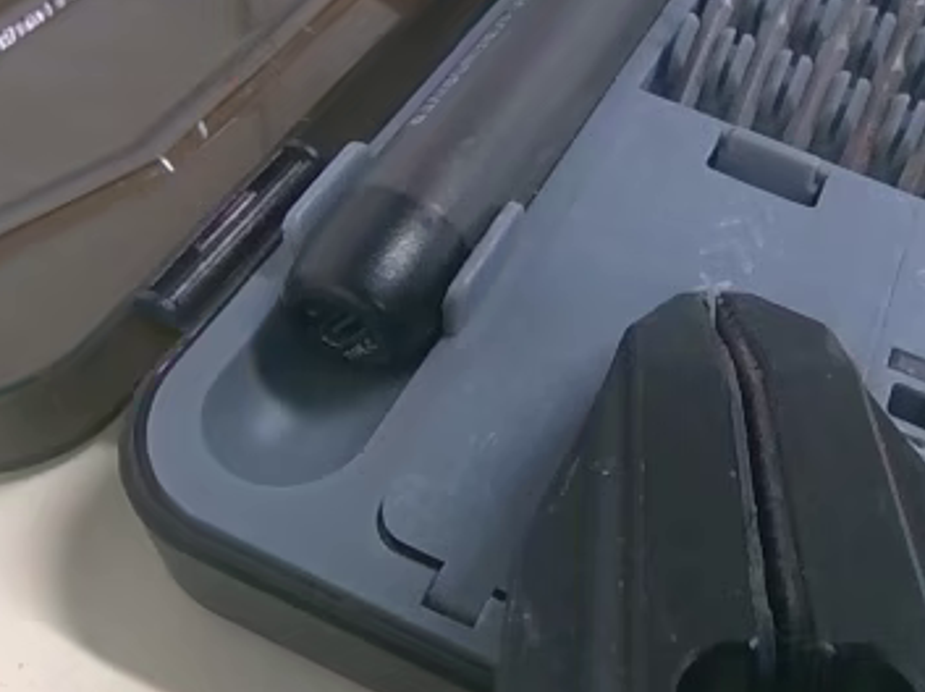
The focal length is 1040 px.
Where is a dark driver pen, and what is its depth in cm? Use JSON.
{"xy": [373, 271], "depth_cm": 9.7}
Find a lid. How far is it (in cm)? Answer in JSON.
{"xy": [95, 27], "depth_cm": 15.3}
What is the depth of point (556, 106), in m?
0.12
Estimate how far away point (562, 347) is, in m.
0.10
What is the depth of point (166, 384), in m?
0.10
